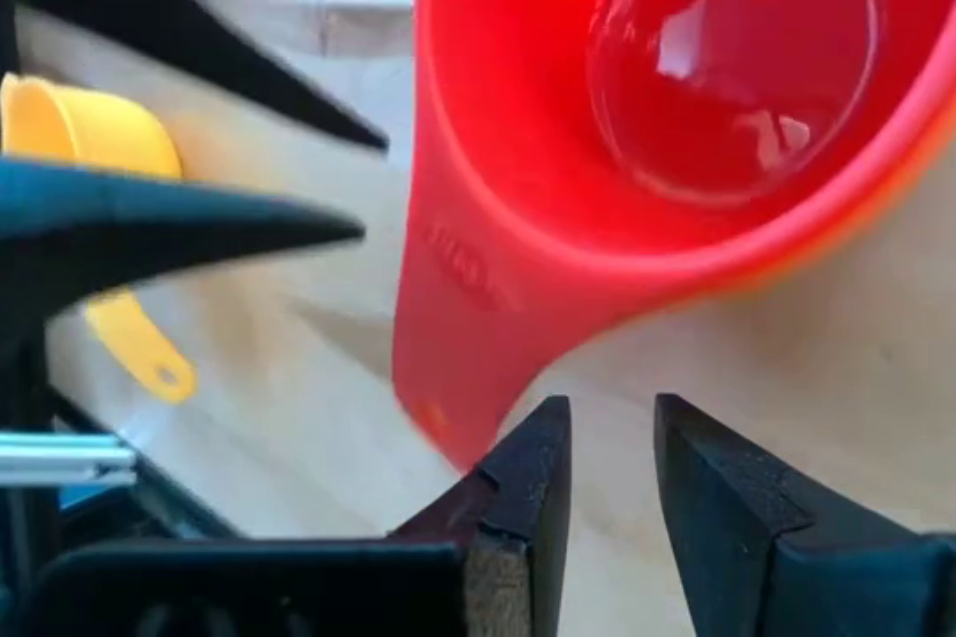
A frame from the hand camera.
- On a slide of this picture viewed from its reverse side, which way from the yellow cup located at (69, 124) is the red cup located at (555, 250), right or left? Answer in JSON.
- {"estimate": "left"}
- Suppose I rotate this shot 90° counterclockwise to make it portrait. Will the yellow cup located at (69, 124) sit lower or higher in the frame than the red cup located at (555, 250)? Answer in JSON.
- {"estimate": "lower"}
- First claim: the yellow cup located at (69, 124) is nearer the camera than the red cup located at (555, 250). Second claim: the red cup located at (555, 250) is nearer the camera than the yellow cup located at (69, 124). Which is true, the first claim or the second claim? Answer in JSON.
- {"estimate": "the second claim"}
